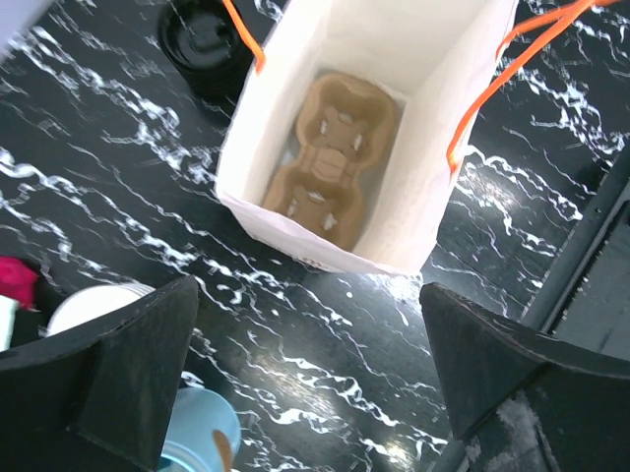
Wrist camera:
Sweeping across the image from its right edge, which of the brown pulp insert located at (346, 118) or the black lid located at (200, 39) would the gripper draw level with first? The brown pulp insert
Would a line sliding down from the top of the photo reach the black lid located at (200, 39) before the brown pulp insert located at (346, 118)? Yes
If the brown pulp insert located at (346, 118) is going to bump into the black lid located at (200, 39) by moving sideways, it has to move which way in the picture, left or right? Left
